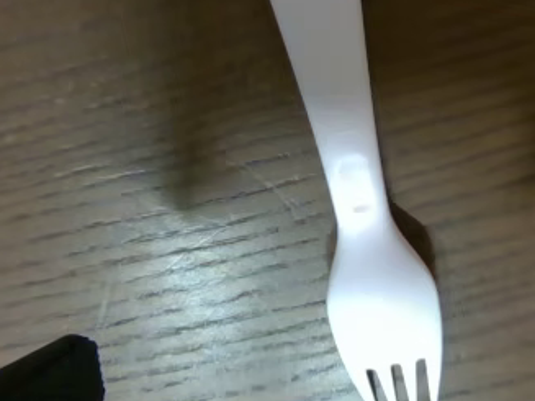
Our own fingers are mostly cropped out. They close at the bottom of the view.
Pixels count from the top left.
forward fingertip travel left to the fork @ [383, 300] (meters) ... 0.029
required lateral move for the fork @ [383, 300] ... right
